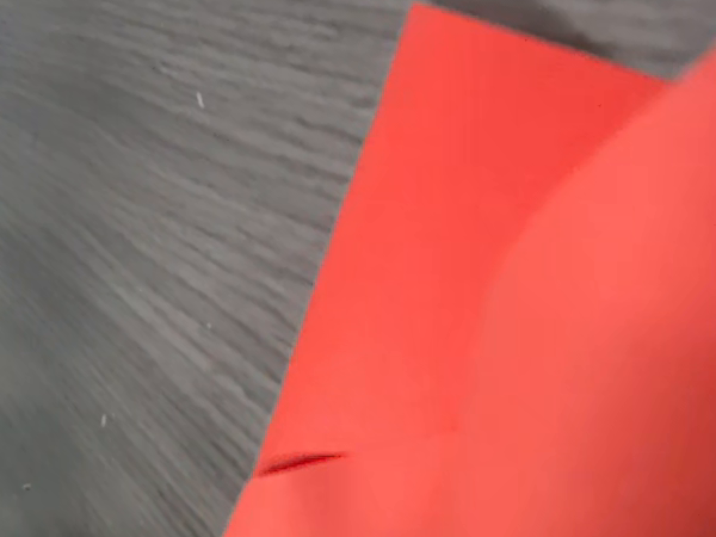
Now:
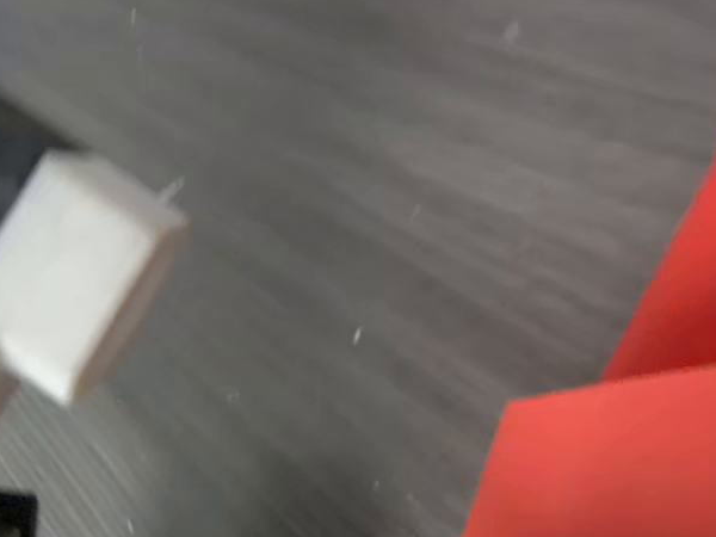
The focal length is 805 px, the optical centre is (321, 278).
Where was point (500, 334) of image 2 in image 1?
[195, 420]
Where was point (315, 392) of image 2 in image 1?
[77, 481]
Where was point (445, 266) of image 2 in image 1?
[159, 348]
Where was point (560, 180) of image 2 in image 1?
[232, 254]
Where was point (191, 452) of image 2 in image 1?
out of view
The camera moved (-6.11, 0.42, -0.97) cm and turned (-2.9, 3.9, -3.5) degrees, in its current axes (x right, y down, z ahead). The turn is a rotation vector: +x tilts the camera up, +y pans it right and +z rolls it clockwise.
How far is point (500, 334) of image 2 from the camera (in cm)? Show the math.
Match in image 1: (195, 420)
Lens distortion: small, but non-square pixels can throw off triangulation
Depth ≈ 13.9 cm
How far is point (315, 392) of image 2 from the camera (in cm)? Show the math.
Match in image 1: (77, 481)
Lens distortion: small, but non-square pixels can throw off triangulation
Depth ≈ 17.1 cm
